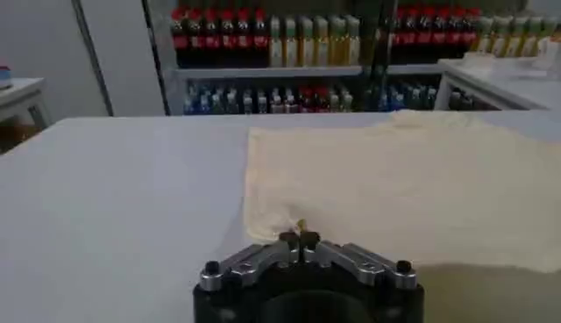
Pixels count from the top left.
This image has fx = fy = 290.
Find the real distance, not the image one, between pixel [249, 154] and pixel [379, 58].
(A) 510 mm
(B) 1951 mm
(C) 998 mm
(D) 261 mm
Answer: C
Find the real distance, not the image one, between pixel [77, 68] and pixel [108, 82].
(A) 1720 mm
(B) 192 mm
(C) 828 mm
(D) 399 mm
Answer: B
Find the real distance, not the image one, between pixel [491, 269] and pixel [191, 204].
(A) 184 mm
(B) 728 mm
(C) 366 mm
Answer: C
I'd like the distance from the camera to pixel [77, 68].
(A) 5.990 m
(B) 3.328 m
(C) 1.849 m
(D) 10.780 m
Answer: C
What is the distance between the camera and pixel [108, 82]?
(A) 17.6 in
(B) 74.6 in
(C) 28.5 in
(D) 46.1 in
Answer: B
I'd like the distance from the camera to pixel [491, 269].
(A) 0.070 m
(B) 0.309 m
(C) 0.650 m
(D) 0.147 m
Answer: B
